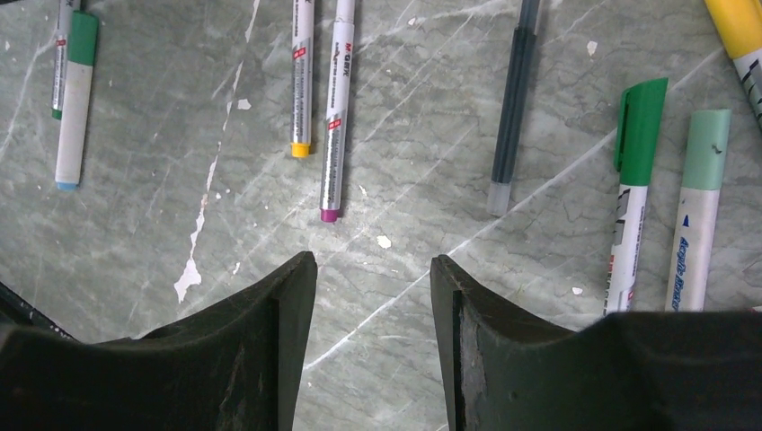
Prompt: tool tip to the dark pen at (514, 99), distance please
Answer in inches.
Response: Looks like 3.7 inches.

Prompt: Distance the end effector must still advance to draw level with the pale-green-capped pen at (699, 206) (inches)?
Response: Approx. 0.7 inches.

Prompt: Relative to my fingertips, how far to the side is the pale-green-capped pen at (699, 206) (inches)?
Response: For the pale-green-capped pen at (699, 206): 5.0 inches right.

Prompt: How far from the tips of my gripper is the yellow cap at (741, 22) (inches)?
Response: I estimate 6.2 inches.

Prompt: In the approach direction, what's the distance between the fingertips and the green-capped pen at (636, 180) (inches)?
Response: Approx. 1.2 inches.

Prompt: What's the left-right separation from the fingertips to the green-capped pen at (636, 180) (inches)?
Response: It comes to 4.2 inches right.

